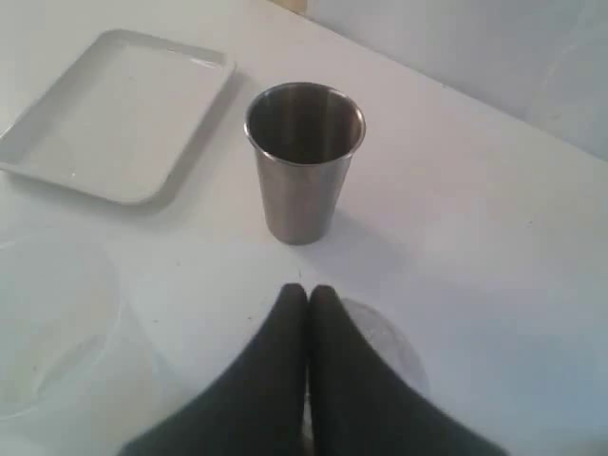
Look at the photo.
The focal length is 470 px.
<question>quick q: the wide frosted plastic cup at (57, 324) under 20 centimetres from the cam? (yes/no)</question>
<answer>no</answer>
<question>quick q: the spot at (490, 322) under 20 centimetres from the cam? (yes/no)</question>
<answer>no</answer>
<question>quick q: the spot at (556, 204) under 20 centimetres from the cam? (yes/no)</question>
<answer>no</answer>
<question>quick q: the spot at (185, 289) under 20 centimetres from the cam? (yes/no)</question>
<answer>no</answer>
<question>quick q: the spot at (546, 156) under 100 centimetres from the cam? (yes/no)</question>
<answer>yes</answer>
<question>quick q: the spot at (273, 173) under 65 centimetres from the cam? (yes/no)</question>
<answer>yes</answer>
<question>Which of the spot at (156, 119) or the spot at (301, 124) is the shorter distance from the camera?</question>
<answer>spot at (301, 124)</answer>
